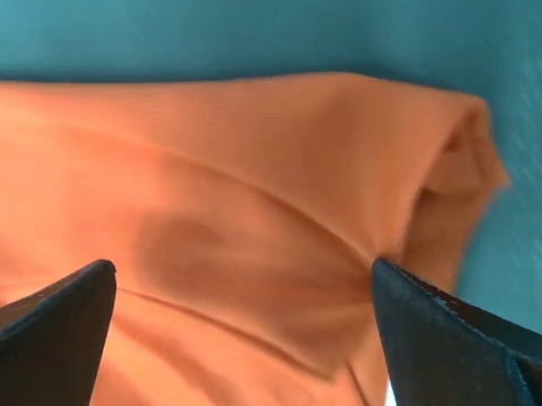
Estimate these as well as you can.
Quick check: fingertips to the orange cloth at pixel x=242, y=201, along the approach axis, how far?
17 mm forward.

